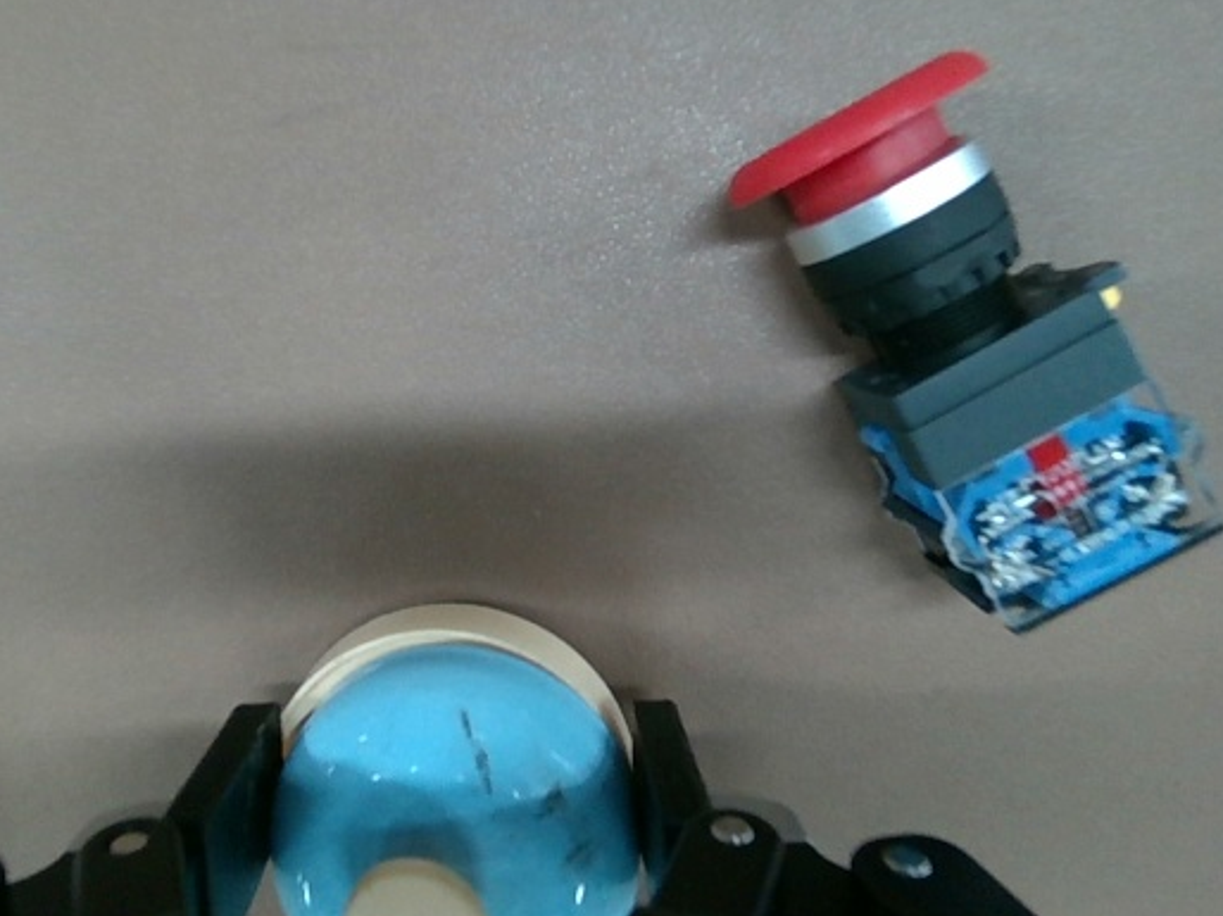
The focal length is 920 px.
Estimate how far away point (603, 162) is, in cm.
15.5
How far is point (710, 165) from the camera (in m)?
0.153
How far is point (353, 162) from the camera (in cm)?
15.8
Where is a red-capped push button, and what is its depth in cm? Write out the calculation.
Location: (881, 136)
Endpoints: (844, 107), (888, 187)
Size in pixels = √((888 − 844)² + (187 − 107)²) = 91 px
Physical size ≈ 1.2 cm
Distance = focal length × physical size / size in pixels = 920 × 1.2 / 91 = 12.1 cm
